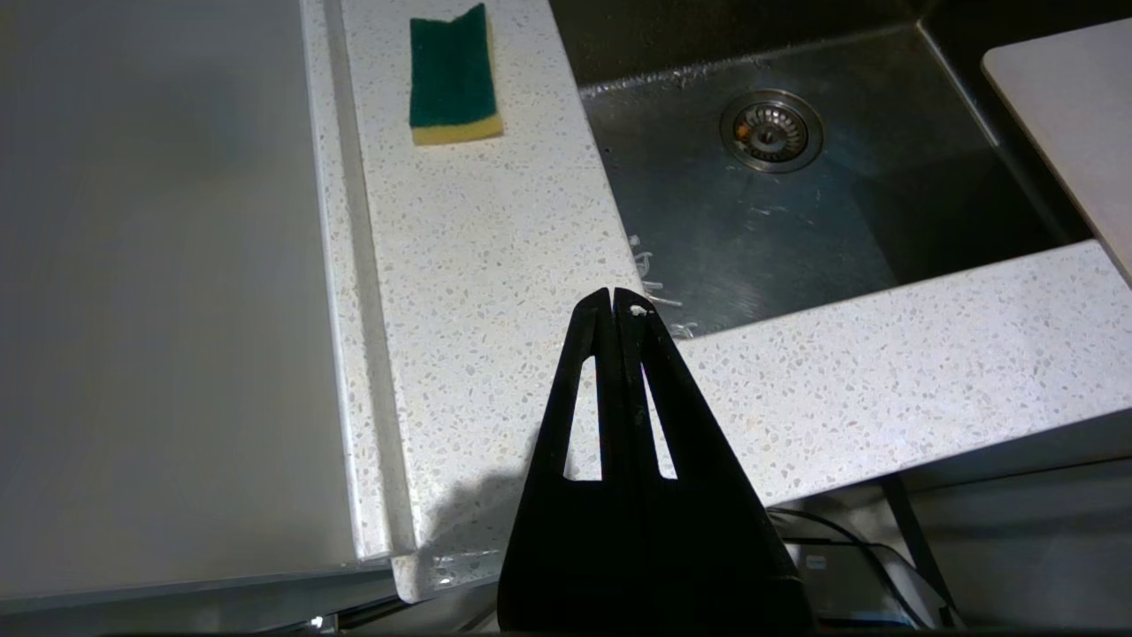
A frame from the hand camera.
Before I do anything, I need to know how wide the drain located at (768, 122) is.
117 millimeters
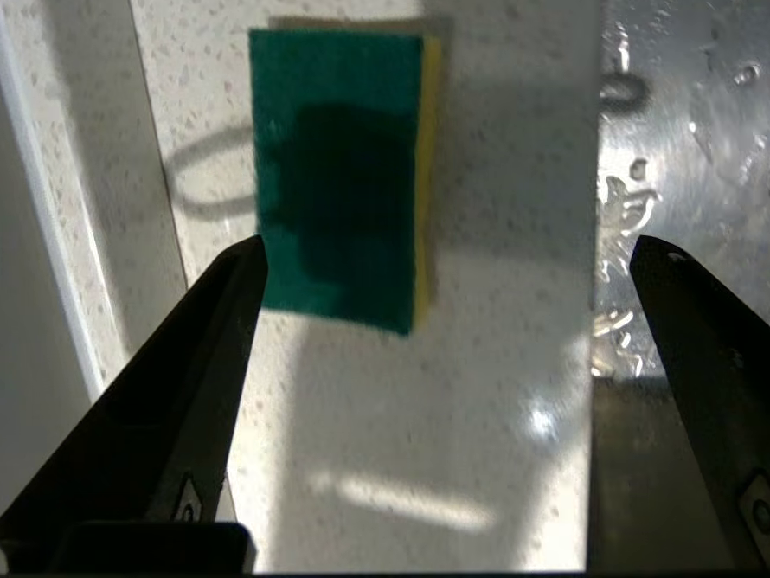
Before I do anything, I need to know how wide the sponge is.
55 millimeters
